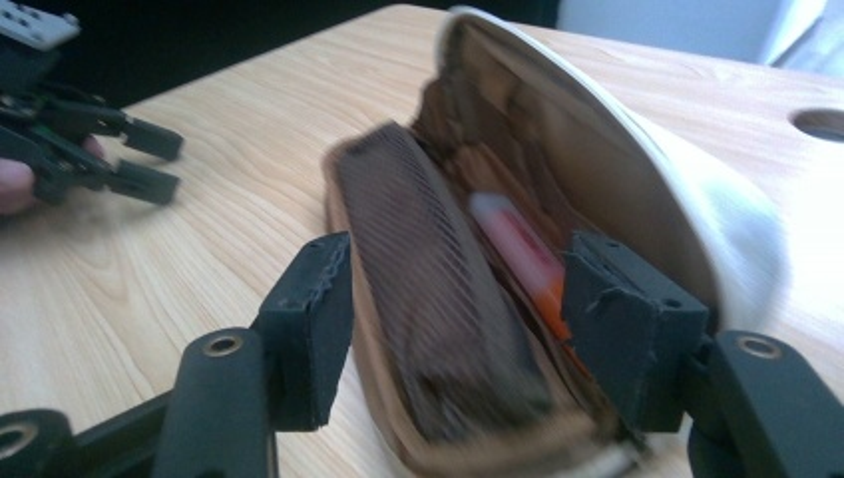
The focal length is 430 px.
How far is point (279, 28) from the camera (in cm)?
62.1
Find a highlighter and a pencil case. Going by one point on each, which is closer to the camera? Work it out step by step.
Highlighter: pixel (538, 269), depth ≈ 20.6 cm
Pencil case: pixel (488, 403), depth ≈ 13.5 cm
Comparison: 13.5 < 20.6
Closer to the camera: pencil case
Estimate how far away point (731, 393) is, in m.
0.058
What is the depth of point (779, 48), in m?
1.555
